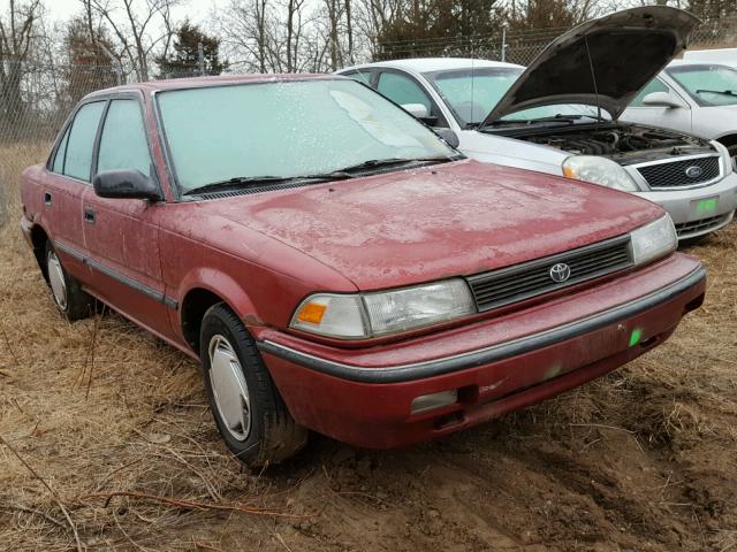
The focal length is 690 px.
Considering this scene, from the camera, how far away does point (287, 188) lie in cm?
305

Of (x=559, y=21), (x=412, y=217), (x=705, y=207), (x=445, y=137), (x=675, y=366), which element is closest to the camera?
(x=412, y=217)

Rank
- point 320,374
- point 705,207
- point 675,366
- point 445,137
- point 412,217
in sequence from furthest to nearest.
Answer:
point 705,207 → point 445,137 → point 675,366 → point 412,217 → point 320,374

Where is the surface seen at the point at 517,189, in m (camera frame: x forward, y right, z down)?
(2.96, 0.64, -0.37)

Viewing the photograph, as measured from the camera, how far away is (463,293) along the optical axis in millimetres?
2234

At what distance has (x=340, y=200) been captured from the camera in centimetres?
285

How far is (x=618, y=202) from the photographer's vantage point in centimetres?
286

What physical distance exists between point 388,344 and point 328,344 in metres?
0.19

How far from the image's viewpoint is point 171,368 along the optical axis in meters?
3.94

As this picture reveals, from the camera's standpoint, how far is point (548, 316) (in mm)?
2326

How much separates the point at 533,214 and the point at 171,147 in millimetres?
1646

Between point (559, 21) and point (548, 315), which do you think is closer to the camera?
point (548, 315)

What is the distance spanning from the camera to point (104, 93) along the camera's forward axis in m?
4.15

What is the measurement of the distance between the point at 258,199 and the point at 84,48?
29.5m

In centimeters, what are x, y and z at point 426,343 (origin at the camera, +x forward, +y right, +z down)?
(217, 18, 21)

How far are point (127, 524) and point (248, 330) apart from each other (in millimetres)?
832

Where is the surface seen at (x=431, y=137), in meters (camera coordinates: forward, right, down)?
(3.78, 0.34, -0.76)

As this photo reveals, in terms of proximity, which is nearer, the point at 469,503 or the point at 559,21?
the point at 469,503

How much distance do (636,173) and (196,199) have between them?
3397 millimetres

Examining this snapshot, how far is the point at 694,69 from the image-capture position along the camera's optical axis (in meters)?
7.45

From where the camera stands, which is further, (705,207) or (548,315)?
(705,207)

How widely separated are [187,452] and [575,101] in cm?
452

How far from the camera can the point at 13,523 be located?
2.58 m
